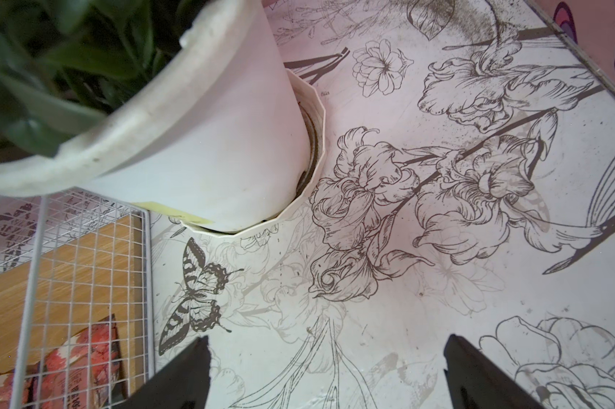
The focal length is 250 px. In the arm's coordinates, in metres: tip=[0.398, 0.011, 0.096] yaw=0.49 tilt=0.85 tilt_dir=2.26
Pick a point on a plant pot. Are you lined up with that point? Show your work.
Plant pot: at (199, 153)
Where the gripper would land if it went straight down: (355, 335)
Offset right in the picture: about -0.057 m
Offset up in the picture: about 0.078 m
Picture right, in the arm's axes = (cos(yaw), sin(yaw)) = (cos(0.49), sin(0.49)) = (0.882, 0.471)
Picture up, in the arm's axes = (-sin(yaw), cos(yaw)) = (-0.471, 0.882)
Move = offset right * picture right + offset up * picture up = -0.057 * (0.882, 0.471) + 0.078 * (-0.471, 0.882) = (-0.087, 0.042) m
Goal = tip + move = (0.398, 0.011) + (-0.087, 0.042) = (0.311, 0.053) m
Length of the move = sqrt((-0.087)^2 + 0.042^2) = 0.097 m
Lined up (within 0.02 m)? 0.097 >= 0.02, so no
